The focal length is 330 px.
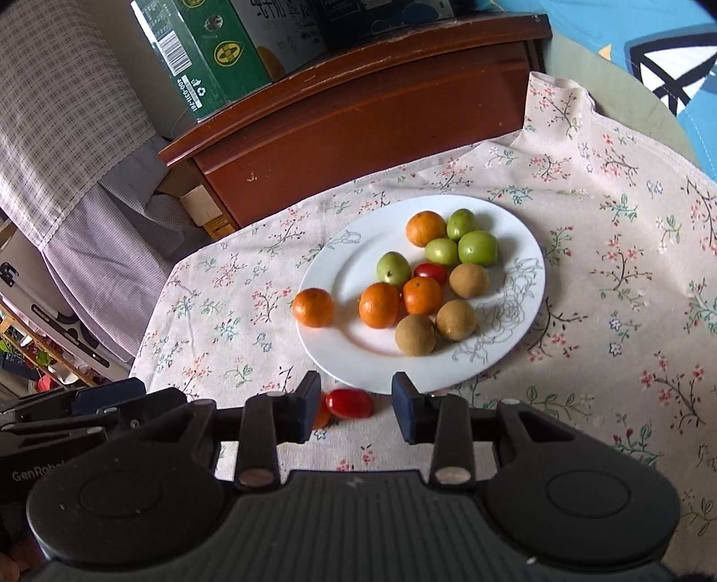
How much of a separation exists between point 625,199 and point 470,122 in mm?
201

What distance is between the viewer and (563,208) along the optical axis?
254 millimetres

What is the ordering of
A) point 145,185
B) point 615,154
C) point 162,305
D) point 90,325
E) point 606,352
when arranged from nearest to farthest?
point 606,352 → point 615,154 → point 162,305 → point 145,185 → point 90,325

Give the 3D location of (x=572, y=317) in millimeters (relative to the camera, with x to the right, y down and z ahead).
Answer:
(148, 11, 192)

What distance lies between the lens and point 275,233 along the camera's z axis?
1.349 ft

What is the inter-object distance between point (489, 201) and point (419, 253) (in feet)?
0.295

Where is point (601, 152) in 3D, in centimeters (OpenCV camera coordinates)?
(22.8, -13.7, 22.1)

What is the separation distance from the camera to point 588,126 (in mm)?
229

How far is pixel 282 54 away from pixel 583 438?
0.441 metres

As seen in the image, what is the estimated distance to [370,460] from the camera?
19.1 centimetres

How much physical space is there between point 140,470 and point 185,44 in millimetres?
401

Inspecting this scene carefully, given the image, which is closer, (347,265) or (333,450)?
(333,450)

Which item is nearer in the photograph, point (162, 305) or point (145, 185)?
point (162, 305)

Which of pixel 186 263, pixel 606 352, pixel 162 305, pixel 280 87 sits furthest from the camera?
pixel 186 263

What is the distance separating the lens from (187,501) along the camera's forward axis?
4.5 cm

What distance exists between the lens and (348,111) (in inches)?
13.14

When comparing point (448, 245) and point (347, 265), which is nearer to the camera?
point (448, 245)

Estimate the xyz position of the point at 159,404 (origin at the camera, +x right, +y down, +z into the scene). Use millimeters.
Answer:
(-104, 55, 150)

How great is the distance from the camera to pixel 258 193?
1.357ft

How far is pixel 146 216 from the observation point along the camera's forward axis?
513mm

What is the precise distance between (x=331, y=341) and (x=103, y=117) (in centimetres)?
62.0

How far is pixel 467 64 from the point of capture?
28.3cm

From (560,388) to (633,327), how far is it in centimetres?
7.1
